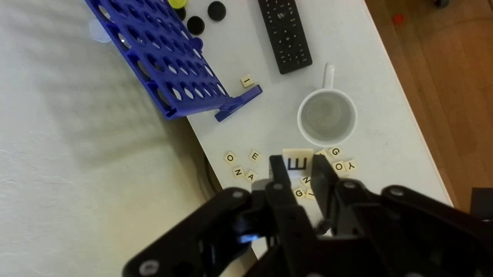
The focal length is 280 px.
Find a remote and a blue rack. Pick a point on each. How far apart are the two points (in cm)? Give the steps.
Remote: at (286, 12), depth: about 44.5 cm
Blue rack: at (160, 49), depth: about 33.0 cm
Offset across the image: about 18.9 cm
Depth offset = 44.5 - 33.0 = 11.5 cm
Distance = sqrt(offset across the image^2 + depth offset^2) = sqrt(18.9^2 + 11.5^2) = 22.1 cm
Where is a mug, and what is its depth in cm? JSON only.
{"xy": [327, 114], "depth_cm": 47.8}
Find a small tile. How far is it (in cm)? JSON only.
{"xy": [230, 158], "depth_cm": 54.2}
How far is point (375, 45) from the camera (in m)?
0.444
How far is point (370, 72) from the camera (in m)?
0.454
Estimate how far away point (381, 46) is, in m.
0.443
